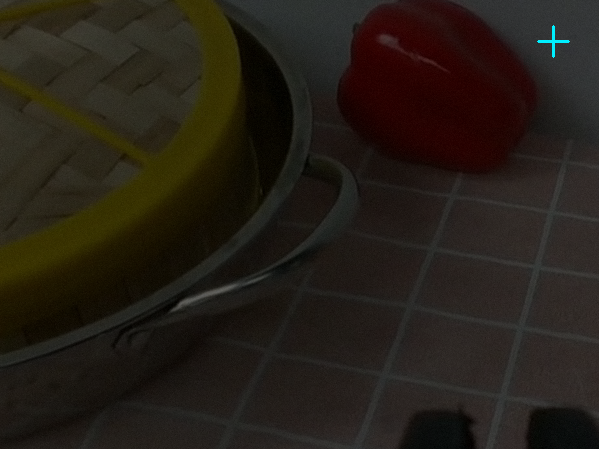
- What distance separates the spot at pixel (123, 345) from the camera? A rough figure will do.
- 41 cm
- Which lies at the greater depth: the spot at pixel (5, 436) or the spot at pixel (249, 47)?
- The spot at pixel (249, 47)
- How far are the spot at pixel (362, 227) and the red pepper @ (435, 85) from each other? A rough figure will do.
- 7 cm
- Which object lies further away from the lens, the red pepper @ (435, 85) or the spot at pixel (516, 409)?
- The red pepper @ (435, 85)
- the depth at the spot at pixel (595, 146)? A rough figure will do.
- 58 cm
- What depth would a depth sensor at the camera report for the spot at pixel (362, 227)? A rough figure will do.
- 53 cm
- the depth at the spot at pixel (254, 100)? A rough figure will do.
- 51 cm
